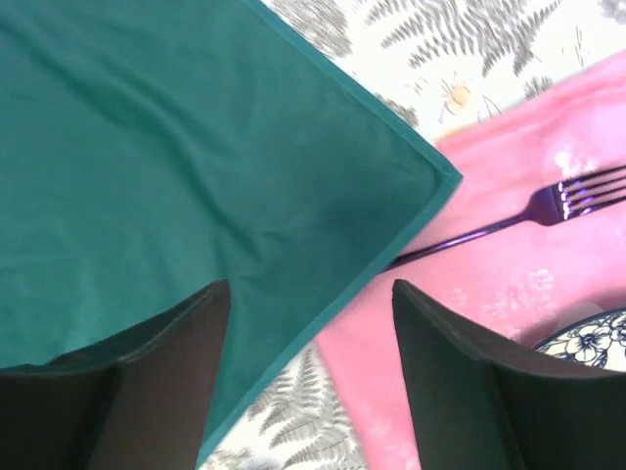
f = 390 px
To bring the tool in line with the napkin at (515, 278), nudge it right.
Relative to my fingers, the purple fork is on my right.
